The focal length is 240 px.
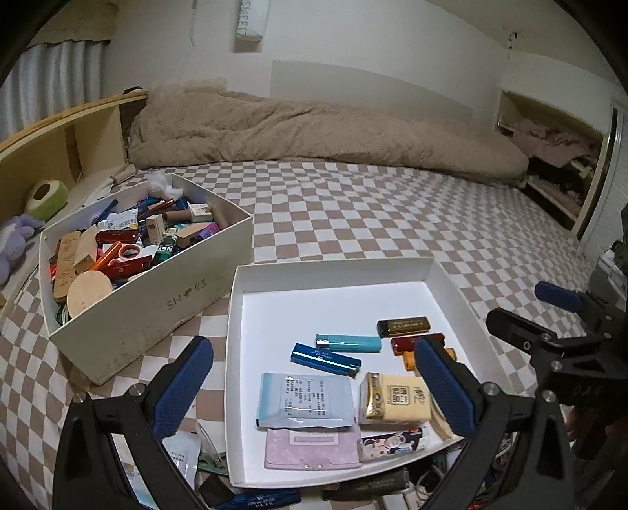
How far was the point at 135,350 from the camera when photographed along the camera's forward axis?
23.0 centimetres

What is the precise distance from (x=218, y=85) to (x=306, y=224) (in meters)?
0.794

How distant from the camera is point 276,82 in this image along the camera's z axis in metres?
0.830

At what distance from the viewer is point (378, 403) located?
20.4cm

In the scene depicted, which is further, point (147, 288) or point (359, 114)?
point (359, 114)

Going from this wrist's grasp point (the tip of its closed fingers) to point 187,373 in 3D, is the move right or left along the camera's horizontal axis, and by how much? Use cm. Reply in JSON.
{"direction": "left", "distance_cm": 4.9}

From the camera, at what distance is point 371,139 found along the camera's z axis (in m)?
0.795

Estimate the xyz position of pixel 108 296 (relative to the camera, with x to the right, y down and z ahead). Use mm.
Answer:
(-199, 28, 172)

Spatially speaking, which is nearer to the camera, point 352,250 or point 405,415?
point 405,415

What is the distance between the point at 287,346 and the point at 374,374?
11.0 centimetres

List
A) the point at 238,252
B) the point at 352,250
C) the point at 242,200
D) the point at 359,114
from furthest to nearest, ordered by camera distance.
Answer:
the point at 359,114 → the point at 242,200 → the point at 352,250 → the point at 238,252

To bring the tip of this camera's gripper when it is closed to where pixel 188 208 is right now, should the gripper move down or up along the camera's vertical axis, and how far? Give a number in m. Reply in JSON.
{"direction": "up", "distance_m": 0.134}

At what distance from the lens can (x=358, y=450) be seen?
0.596 feet

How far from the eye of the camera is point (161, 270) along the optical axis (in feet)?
0.739

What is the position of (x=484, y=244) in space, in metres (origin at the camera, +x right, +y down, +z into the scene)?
(0.456, -0.064, 0.514)

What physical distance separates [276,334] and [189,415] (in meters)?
0.150

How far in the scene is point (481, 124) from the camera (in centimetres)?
103.3

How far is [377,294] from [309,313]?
0.112m

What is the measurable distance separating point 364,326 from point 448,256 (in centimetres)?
28.6

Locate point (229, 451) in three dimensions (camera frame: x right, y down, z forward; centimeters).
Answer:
(-6.8, 15.0, 14.7)

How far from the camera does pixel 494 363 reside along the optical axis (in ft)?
0.732

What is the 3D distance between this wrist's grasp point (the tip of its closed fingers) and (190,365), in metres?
0.068

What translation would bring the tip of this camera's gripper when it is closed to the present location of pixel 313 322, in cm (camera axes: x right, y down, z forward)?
(0.2, 3.7, 18.6)

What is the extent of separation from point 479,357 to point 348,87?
45.54 inches

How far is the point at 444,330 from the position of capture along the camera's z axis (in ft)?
1.025

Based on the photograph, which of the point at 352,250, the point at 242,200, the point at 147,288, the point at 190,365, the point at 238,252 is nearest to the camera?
the point at 190,365
